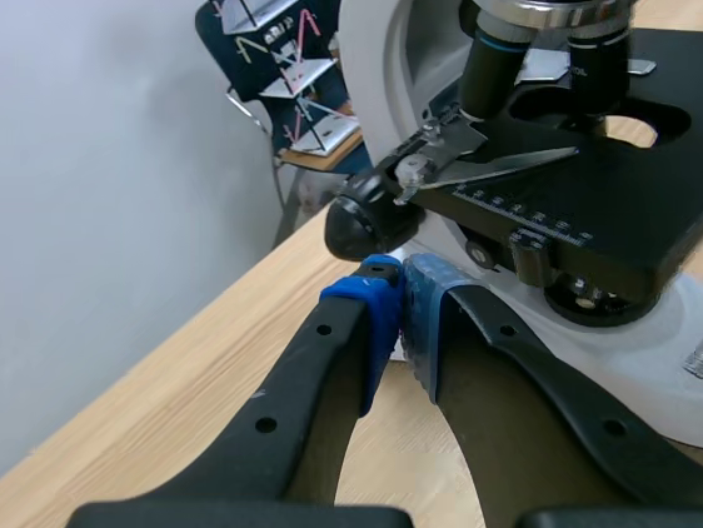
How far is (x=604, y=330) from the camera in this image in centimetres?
26.5

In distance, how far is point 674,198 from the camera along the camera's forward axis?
16.5 centimetres

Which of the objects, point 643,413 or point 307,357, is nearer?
point 307,357

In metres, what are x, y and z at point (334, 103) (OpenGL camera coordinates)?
(-0.048, 0.456, -1.415)

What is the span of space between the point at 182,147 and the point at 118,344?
1.766ft

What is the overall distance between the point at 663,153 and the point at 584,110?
0.038 m

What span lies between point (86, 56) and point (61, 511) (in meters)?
1.022

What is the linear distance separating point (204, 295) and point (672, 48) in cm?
133.1

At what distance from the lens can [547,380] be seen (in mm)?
76

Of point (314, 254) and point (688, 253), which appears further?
point (314, 254)

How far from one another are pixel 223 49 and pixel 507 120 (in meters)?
1.137

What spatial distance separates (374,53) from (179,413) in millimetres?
351

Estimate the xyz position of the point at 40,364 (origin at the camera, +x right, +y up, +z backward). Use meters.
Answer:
(-0.714, -0.232, -1.122)

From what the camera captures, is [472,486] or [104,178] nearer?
[472,486]

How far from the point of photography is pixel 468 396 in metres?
0.102

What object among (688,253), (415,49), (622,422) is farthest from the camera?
(415,49)

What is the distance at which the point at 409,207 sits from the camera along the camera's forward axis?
0.305 m

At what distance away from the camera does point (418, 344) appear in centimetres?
12.6

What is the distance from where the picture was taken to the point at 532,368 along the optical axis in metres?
0.080

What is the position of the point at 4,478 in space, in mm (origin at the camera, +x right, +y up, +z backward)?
(-336, -208, -469)

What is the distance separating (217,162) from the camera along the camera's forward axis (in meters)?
1.396

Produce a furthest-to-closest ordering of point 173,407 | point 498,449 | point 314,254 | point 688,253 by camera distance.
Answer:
point 314,254
point 173,407
point 688,253
point 498,449

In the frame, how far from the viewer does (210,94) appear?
134.3cm
